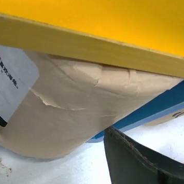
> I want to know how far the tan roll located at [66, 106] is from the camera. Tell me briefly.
It's 10 cm away.
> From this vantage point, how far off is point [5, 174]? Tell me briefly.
Maybe 17 cm.
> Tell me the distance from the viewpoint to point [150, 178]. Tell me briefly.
The depth is 8 cm.
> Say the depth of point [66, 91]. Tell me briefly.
It's about 9 cm away.
